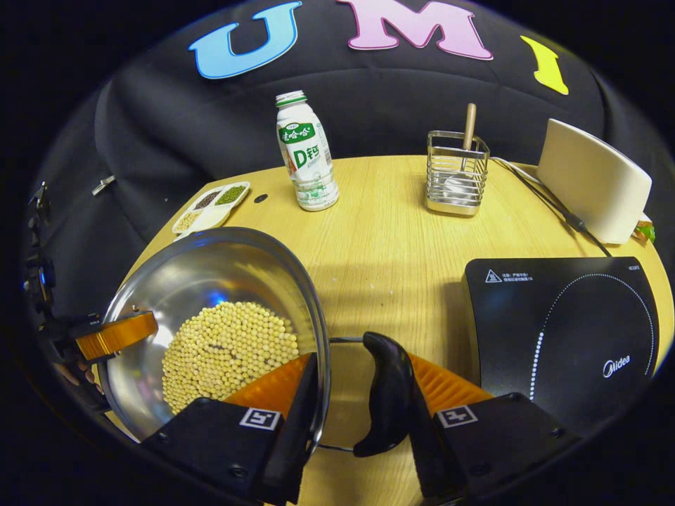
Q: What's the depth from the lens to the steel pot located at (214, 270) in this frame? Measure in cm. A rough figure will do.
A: 21 cm
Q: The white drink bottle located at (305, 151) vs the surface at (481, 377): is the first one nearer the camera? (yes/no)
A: no
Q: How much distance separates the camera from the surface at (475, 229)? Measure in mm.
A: 241 mm
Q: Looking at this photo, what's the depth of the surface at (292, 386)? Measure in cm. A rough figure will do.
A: 9 cm
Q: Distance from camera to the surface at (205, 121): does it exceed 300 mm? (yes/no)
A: yes
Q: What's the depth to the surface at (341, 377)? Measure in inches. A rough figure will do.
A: 6 in
